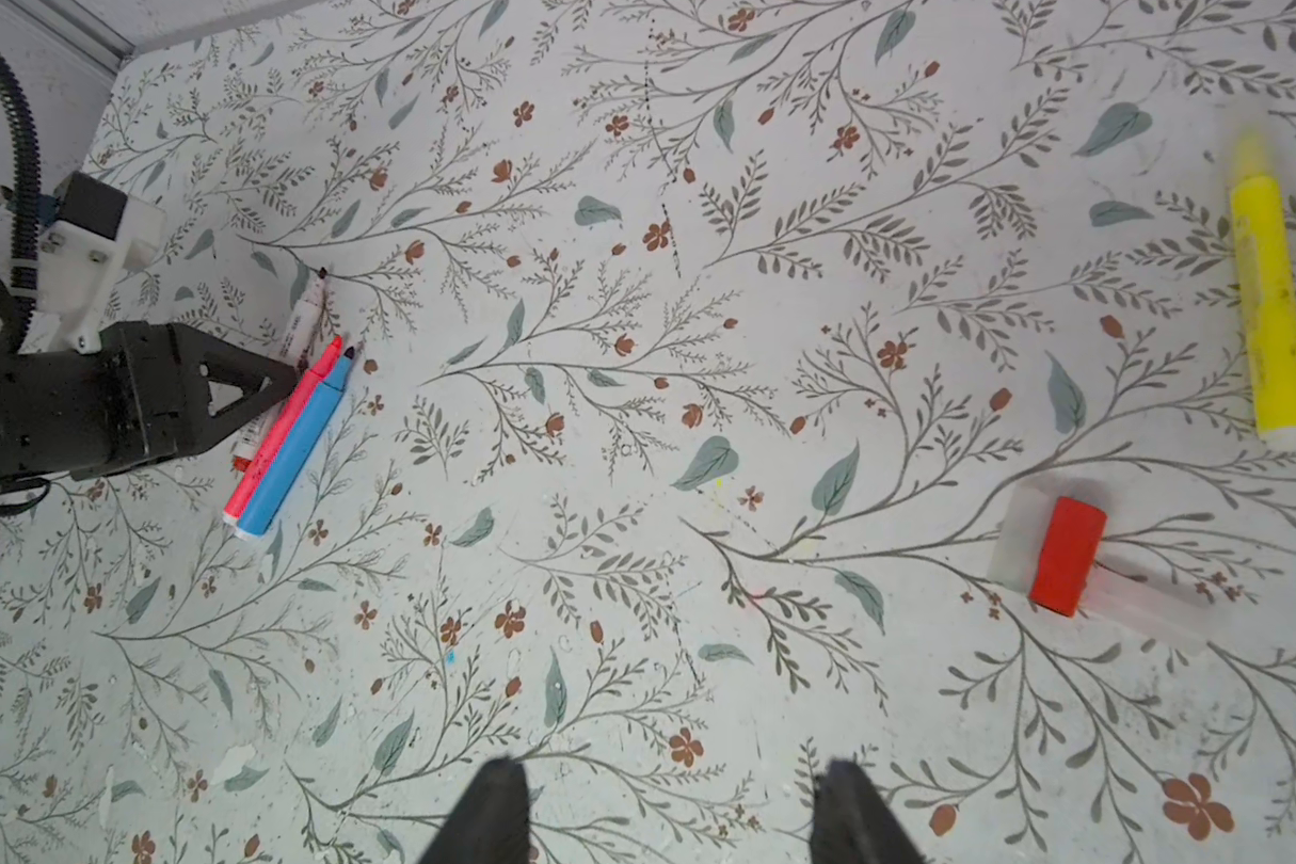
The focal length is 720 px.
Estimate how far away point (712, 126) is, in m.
0.397
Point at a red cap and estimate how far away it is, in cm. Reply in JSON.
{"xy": [1073, 524], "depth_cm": 26.0}
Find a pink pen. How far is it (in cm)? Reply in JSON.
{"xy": [326, 364], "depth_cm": 44.6}
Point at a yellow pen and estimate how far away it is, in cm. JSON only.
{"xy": [1272, 323], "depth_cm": 25.6}
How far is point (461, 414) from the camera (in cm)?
40.3
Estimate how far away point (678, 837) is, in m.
0.292
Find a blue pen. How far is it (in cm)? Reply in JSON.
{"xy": [305, 434], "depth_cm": 43.3}
